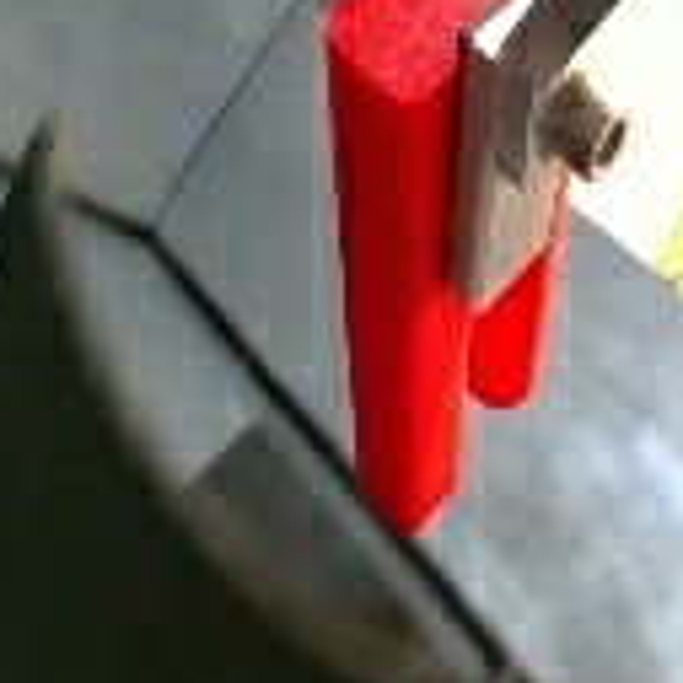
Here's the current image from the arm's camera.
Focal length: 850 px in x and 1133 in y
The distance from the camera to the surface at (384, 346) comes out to 14.3 cm.
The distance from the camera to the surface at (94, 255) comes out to 40.9 cm.
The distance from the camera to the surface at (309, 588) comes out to 22.5 cm.
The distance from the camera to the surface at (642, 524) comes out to 36.1 cm.
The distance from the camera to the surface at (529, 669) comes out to 32.6 cm.
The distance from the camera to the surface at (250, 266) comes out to 45.3 cm.
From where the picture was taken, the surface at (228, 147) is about 50.7 cm away.
